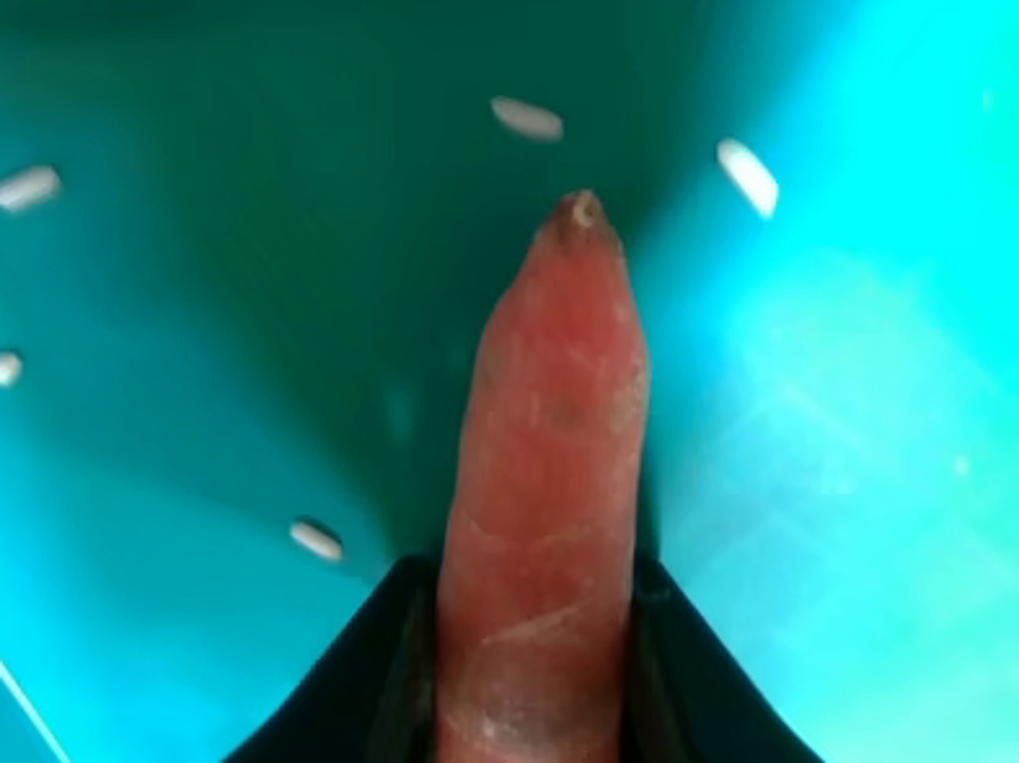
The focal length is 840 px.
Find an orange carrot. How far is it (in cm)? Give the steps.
Location: (541, 521)
Endpoints: (458, 472), (633, 487)
Apparent size = sqrt((633 - 458)^2 + (487 - 472)^2) = 176 px
Physical size: about 1.6 cm
Distance = focal length * physical size / apparent size = 840 * 1.6 / 176 = 7.6 cm
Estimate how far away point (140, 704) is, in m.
0.115
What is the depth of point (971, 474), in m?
0.085
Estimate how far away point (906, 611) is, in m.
0.096
